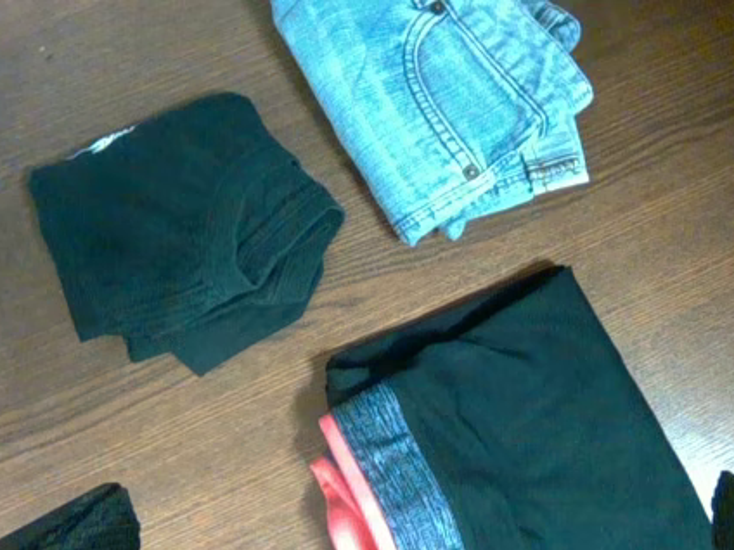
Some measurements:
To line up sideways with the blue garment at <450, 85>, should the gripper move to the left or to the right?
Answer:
right
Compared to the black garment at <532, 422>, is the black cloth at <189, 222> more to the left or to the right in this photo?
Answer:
left
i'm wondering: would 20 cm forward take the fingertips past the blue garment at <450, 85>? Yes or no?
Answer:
no
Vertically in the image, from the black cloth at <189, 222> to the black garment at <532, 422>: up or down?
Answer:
down
